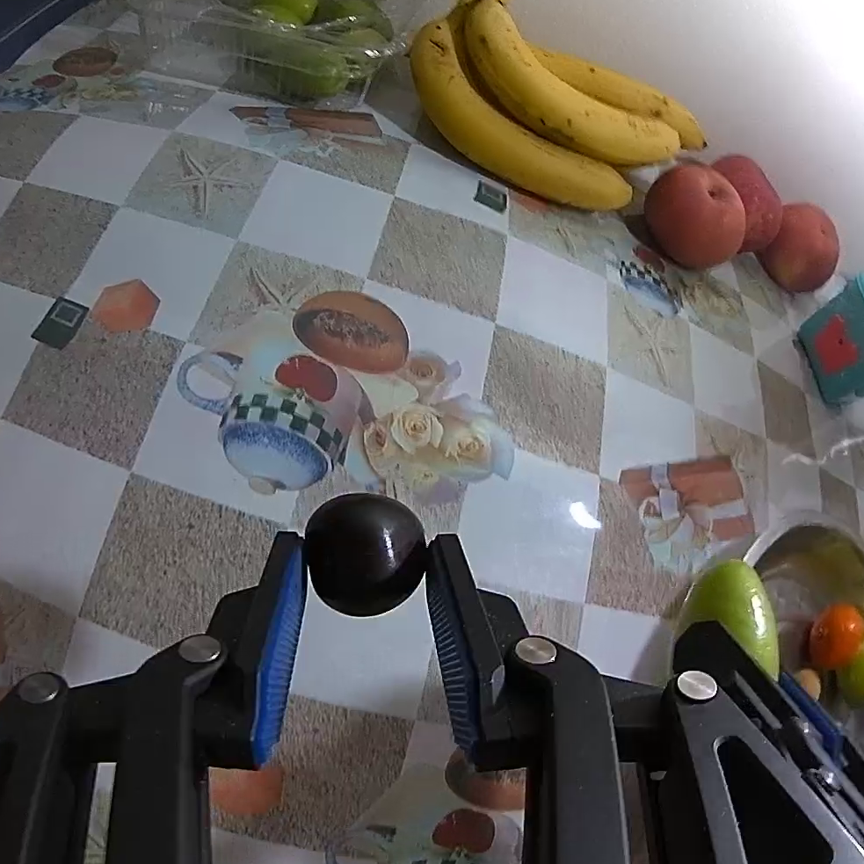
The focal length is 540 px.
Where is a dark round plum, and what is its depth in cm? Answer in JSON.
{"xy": [366, 555], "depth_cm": 11.2}
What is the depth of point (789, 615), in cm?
22.8
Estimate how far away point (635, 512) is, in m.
0.235
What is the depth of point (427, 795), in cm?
16.8
